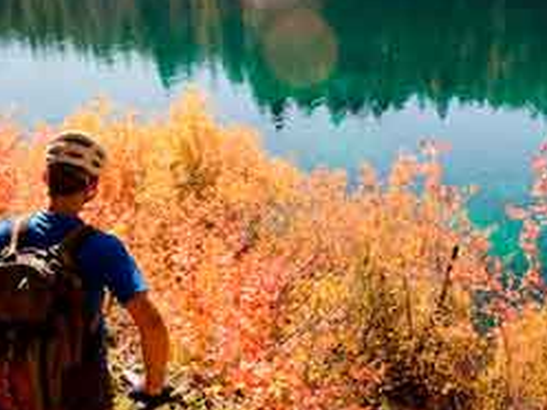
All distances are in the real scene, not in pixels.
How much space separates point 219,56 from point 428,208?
25.0m

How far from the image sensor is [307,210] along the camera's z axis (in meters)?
14.5

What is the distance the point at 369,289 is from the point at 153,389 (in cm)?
724

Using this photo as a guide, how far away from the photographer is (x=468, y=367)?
35.9 ft

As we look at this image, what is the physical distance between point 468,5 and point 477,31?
28.4 ft

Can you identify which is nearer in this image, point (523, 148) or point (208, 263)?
point (208, 263)

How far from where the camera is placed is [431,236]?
12.9 m

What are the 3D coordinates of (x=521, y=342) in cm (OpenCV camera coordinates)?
(350, 193, 1102)

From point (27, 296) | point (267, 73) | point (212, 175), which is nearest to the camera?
point (27, 296)

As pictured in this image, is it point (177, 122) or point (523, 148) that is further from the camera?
point (523, 148)

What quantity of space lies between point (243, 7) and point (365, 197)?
3656 centimetres

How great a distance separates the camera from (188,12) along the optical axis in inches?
1829

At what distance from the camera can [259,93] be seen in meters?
30.3

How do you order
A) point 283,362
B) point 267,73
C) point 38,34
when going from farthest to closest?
point 38,34
point 267,73
point 283,362

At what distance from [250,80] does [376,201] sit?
18764 millimetres

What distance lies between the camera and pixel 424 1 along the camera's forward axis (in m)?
53.7

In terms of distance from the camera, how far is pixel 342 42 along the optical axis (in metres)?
40.7

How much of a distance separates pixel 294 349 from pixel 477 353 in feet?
11.0

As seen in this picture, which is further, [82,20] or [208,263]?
[82,20]

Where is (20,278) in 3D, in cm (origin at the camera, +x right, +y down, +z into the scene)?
(-100, 29, 295)

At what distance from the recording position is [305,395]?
26.1ft

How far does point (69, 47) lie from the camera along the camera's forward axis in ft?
122

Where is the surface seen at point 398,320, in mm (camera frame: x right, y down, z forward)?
(1713, 1583, 10668)
